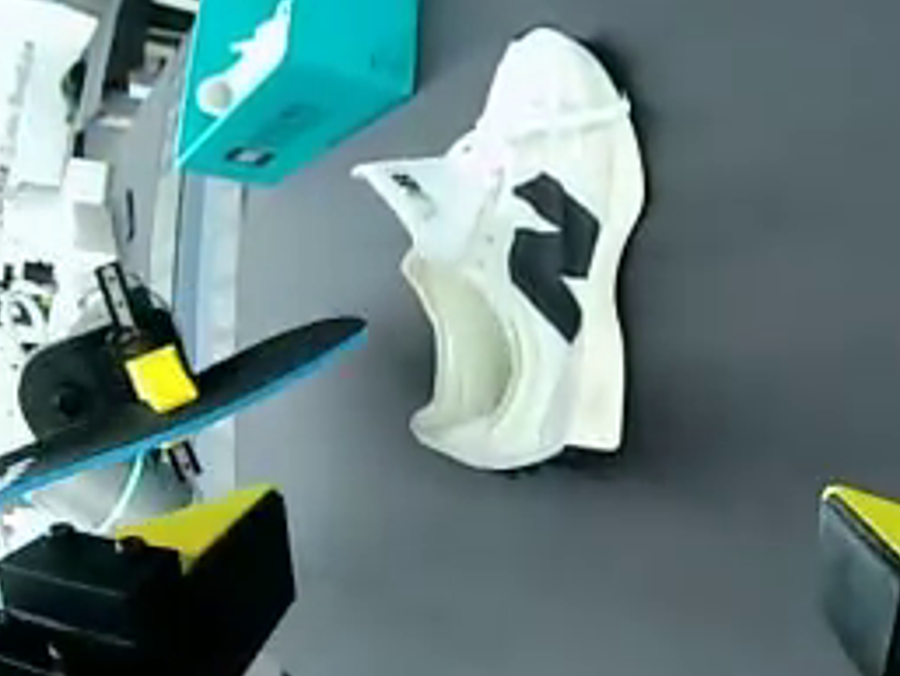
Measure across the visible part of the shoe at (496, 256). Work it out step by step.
Real size ≈ 14.3 cm
Edges: (406, 276), (632, 227)
Size in the image = √((632 - 406)² + (276 - 227)²) = 231 px
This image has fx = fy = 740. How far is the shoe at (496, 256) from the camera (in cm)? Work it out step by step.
Distance from the camera = focal length · real size / size in the image = 740 · 14.3 / 231 = 45.8 cm
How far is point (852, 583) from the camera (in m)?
0.090
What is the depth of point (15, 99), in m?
3.390
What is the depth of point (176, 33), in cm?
339.8
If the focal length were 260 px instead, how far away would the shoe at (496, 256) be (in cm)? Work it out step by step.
Distance from the camera = focal length · real size / size in the image = 260 · 14.3 / 231 = 16.1 cm
